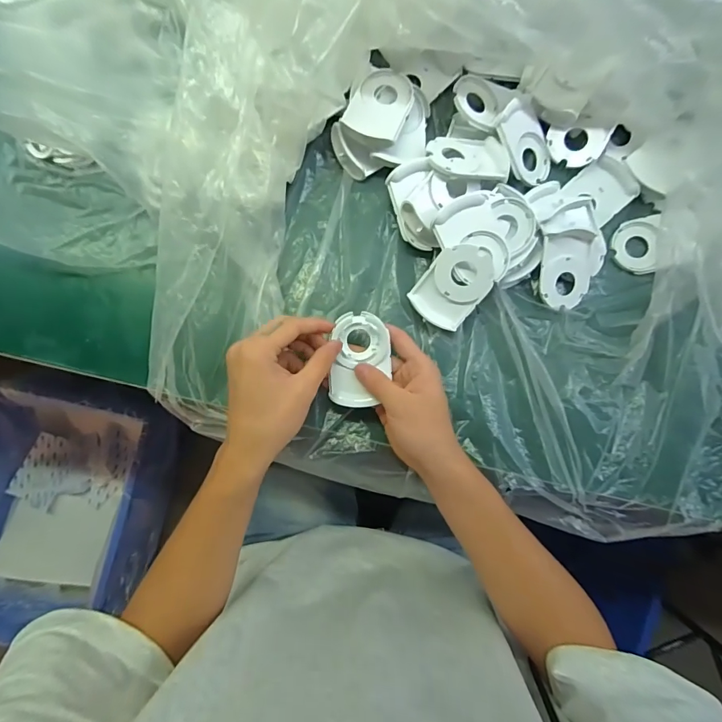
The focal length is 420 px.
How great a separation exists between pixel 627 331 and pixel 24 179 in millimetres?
638

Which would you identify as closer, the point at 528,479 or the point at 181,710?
the point at 181,710

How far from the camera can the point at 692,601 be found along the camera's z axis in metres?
1.331

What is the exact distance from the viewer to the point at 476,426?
16.10 inches

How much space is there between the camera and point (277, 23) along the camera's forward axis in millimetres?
339

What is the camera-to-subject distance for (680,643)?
1.151m

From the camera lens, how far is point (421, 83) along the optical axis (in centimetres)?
44.7

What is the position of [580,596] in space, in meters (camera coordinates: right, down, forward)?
(0.190, 0.204, 0.361)

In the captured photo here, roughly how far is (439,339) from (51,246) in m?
0.391

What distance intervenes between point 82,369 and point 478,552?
0.415 m

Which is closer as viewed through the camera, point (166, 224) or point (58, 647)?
point (58, 647)

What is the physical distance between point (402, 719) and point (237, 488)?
18.6 cm

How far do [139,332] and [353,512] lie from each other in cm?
39.3

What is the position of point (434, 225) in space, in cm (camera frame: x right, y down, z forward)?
(6.9, -12.7, 38.9)

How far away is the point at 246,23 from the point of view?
0.334 meters

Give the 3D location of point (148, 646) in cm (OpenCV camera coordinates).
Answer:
(-16.7, 22.4, 32.8)

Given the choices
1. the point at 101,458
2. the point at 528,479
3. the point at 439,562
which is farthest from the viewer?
the point at 101,458

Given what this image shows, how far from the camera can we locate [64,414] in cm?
118.3

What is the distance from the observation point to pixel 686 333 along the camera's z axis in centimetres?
40.7

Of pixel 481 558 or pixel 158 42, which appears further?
pixel 158 42

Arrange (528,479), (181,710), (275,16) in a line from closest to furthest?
(181,710) < (275,16) < (528,479)

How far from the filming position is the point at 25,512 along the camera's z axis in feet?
3.729

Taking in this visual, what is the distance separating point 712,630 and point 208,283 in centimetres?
178.7
